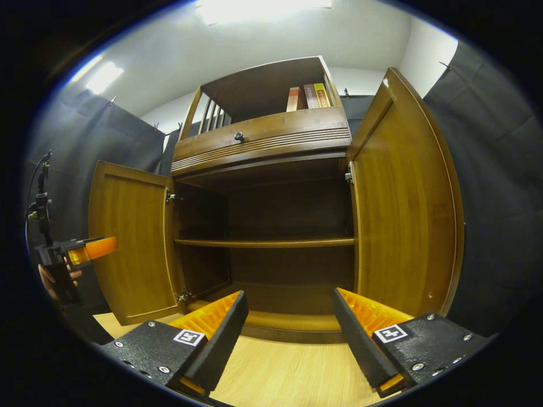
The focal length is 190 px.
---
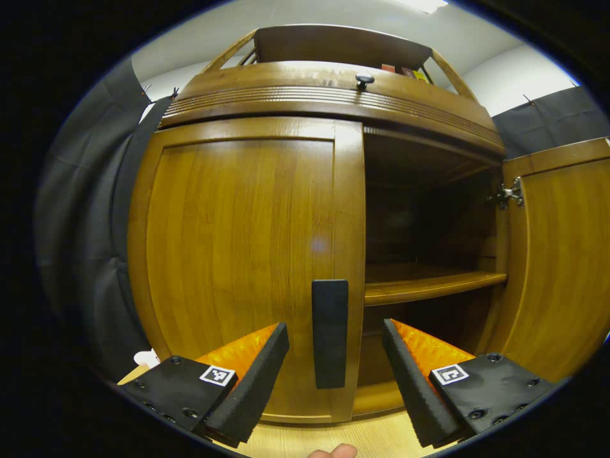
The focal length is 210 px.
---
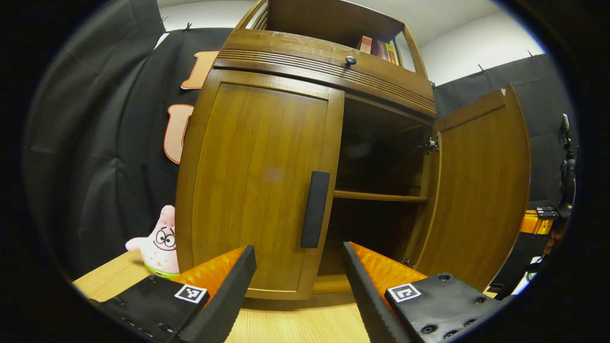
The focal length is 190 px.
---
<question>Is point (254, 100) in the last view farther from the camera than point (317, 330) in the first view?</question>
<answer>No.</answer>
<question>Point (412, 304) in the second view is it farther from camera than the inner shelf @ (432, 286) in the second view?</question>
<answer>Yes.</answer>
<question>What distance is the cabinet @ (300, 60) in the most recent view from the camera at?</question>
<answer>32.2 cm.</answer>
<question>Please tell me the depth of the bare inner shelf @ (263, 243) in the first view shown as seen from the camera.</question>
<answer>42.5 cm.</answer>
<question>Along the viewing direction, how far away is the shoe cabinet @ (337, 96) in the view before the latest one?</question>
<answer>20.1 cm.</answer>
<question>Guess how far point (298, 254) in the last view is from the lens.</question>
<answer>32.4 cm.</answer>
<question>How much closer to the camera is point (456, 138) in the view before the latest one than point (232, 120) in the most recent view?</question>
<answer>9.2 cm.</answer>
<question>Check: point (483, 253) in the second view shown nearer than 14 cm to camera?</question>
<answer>No.</answer>
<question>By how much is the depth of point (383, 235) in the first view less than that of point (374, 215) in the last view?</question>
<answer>43.6 cm.</answer>
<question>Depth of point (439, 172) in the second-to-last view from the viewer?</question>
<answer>32.5 cm.</answer>
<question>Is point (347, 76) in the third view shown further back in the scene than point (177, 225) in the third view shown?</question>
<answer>Yes.</answer>
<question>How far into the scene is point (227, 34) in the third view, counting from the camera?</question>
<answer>74.3 cm.</answer>
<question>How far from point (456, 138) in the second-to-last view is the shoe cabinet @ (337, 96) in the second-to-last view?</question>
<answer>18.2 cm.</answer>
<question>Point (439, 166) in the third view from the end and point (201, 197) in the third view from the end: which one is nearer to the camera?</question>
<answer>Point (439, 166) in the third view from the end.</answer>
